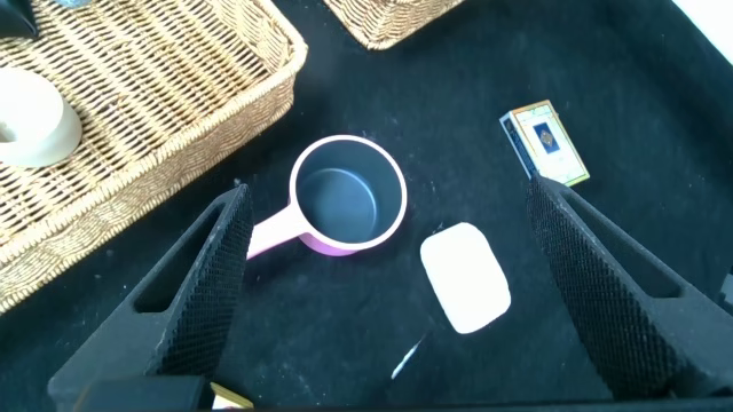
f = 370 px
Input: How wide should I open the fingers to get around the white soap bar at (459, 261), in inches?
Output: 2.4 inches
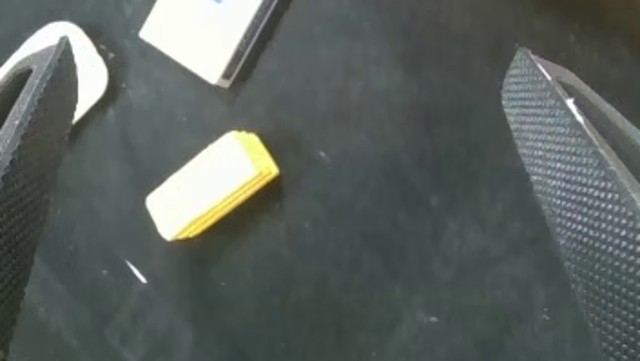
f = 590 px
Input: How wide should I open the fingers to get around the yellow block at (232, 169), in inches?
Output: 1.3 inches
